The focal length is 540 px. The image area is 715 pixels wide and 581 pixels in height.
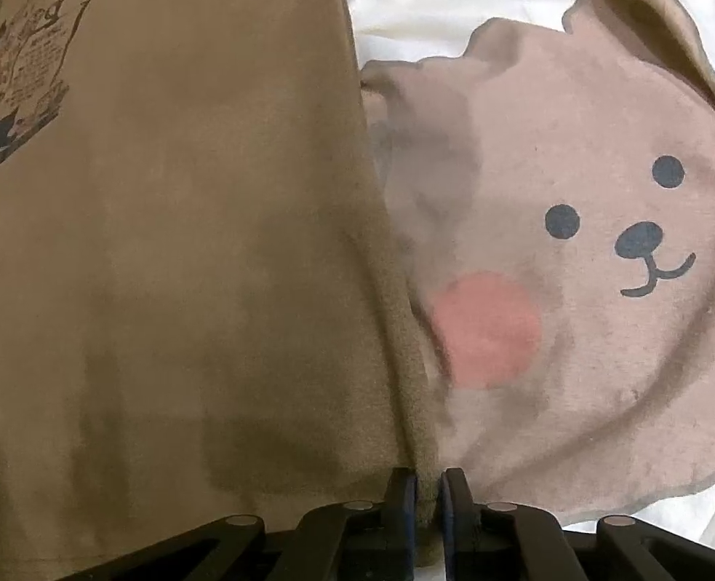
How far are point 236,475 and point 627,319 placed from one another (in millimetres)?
123

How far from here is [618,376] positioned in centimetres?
14.0

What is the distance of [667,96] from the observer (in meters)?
0.155

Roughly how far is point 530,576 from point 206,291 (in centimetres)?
13.3

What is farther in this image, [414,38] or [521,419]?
[414,38]

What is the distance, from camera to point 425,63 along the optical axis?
0.185 m

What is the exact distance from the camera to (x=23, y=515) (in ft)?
0.573

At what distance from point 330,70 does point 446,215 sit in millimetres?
67

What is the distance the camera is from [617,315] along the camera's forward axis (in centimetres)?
14.5

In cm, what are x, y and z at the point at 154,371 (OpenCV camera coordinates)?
(-6.7, 2.5, 17.0)

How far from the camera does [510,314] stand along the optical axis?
15.4cm

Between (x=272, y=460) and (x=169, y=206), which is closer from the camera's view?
(x=272, y=460)

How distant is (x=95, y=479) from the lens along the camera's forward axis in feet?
0.550

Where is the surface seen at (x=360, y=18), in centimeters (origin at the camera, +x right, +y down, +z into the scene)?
(-0.2, -11.4, 20.9)

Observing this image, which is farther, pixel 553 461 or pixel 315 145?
pixel 315 145

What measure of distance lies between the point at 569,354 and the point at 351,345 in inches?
2.43

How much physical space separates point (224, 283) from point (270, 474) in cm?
6.0

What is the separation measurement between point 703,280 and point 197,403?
159mm

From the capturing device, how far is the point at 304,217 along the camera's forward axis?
165mm

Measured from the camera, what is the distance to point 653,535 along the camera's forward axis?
73mm

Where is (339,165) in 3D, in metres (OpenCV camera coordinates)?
(-0.006, -0.039, 0.166)
